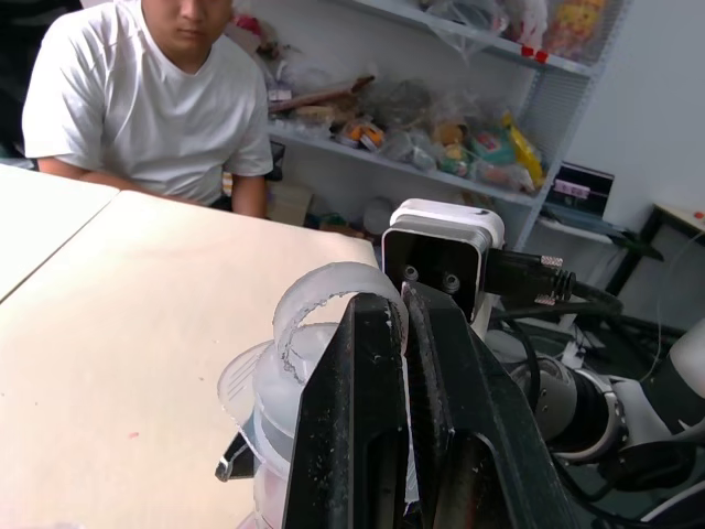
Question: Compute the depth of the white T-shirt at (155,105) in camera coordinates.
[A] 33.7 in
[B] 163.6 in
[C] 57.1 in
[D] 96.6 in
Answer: [A]

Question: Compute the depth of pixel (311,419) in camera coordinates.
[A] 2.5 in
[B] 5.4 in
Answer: [A]

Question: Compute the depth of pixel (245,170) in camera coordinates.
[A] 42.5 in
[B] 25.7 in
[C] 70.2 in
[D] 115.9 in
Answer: [A]

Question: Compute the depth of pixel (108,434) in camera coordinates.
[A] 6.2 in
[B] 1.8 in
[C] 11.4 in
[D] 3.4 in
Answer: [C]

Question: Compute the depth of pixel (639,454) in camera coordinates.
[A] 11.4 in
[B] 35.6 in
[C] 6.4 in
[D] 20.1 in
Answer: [A]

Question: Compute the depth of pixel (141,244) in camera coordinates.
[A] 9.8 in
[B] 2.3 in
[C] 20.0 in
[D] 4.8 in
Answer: [C]

